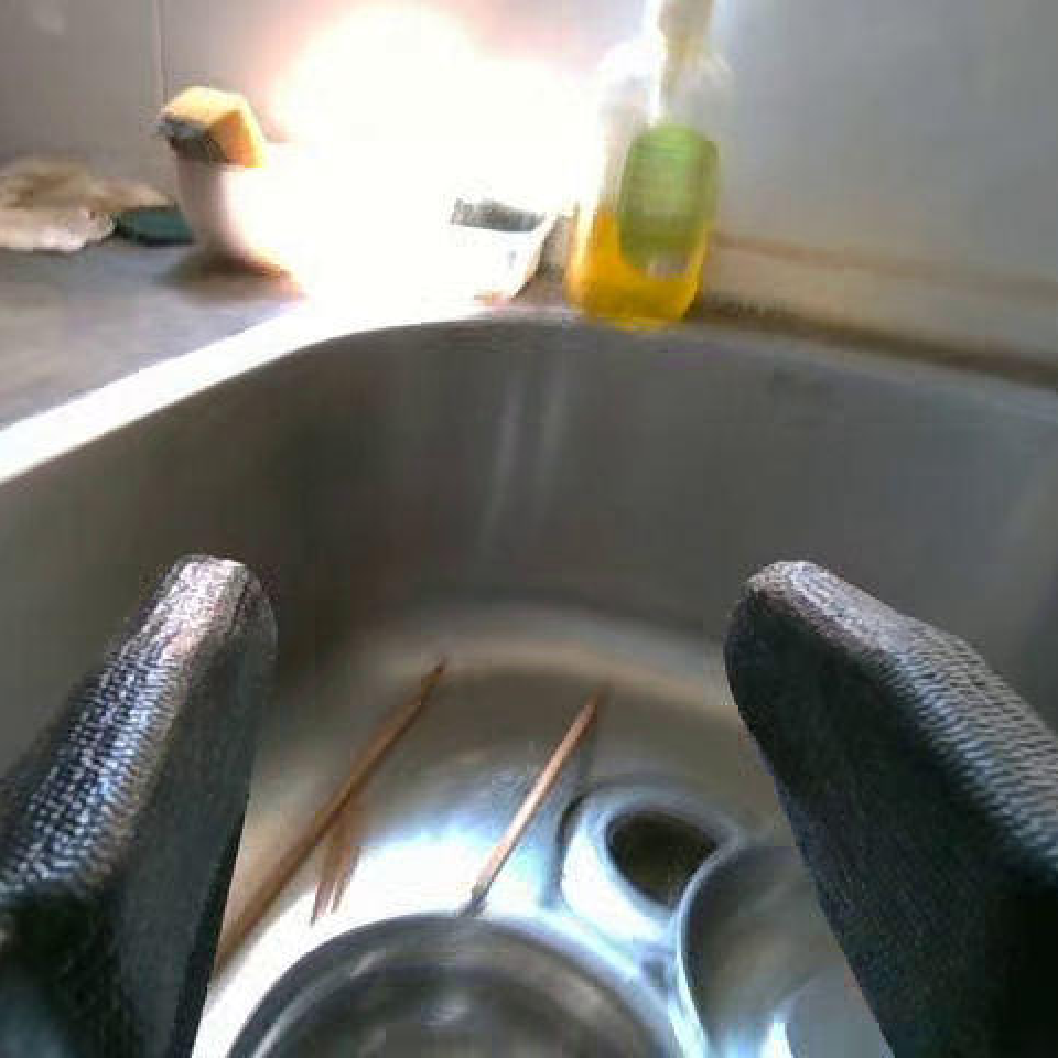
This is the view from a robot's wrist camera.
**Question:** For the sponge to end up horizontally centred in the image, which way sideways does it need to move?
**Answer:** right

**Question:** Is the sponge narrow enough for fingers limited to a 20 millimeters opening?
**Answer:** no

